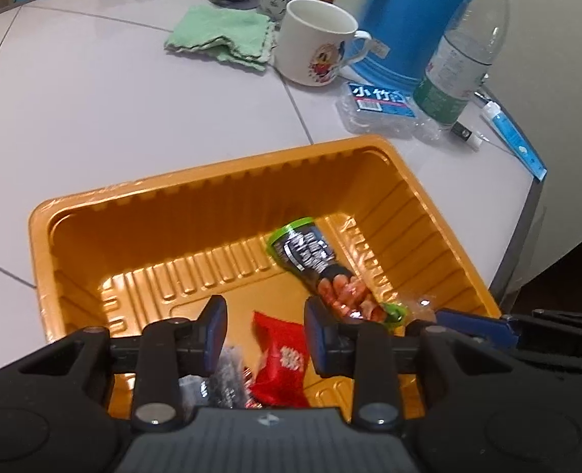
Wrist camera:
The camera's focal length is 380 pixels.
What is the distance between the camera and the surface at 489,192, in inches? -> 16.7
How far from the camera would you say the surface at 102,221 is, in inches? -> 8.4
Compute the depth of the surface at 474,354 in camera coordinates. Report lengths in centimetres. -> 8.5
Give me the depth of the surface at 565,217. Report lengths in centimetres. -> 91.6
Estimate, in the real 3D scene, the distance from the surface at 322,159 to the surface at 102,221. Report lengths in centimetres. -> 16.0
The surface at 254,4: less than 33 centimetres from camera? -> No.
